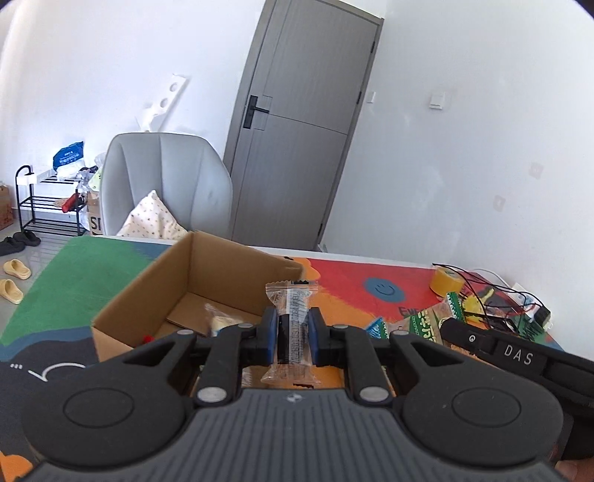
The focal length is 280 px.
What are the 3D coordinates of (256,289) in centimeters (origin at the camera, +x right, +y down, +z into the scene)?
(-4.7, 5.3, 35.0)

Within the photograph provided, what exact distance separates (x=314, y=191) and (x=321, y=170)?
170mm

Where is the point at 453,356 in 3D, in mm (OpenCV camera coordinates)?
(52, 35, 73)

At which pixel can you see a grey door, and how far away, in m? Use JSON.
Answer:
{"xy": [297, 141], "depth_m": 1.825}

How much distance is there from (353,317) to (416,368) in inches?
14.87

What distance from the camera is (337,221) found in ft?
6.501

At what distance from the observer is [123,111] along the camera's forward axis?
1397 mm

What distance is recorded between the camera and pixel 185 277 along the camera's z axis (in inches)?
13.74

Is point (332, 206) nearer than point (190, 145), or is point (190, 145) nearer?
point (190, 145)

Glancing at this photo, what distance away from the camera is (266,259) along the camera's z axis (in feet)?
1.097

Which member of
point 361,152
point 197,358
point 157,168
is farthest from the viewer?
point 361,152

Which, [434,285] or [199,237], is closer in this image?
[199,237]

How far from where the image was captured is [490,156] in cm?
80.7

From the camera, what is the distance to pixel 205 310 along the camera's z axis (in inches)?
13.57

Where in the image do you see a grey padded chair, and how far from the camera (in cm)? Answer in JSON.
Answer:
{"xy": [166, 178], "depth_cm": 82.2}

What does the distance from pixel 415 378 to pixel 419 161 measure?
136.7cm

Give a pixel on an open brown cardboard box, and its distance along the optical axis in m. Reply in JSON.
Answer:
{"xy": [237, 274], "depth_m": 0.346}

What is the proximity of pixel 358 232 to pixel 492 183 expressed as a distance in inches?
37.93

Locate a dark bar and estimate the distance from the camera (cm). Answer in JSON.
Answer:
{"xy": [293, 312], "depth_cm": 13.3}

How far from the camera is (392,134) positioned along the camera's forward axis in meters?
1.425

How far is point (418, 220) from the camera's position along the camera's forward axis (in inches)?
47.11
